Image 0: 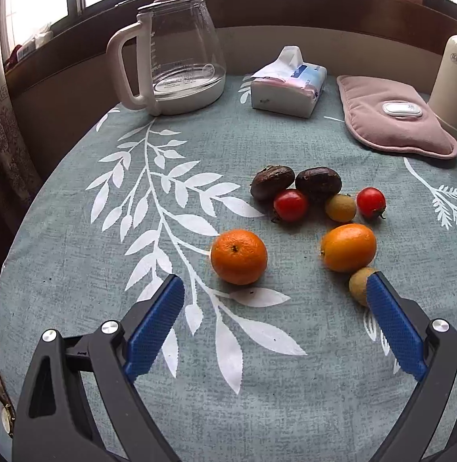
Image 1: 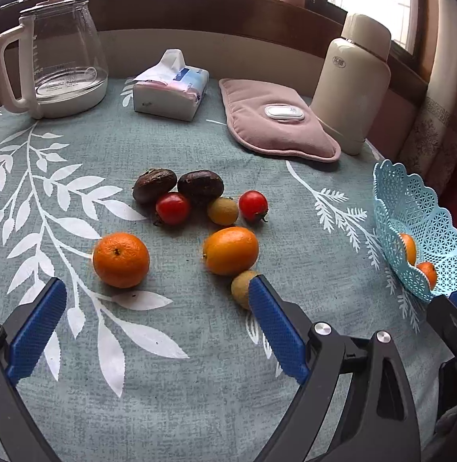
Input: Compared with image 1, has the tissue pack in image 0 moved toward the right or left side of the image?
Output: right
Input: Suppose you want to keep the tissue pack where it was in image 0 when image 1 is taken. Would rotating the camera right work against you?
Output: yes
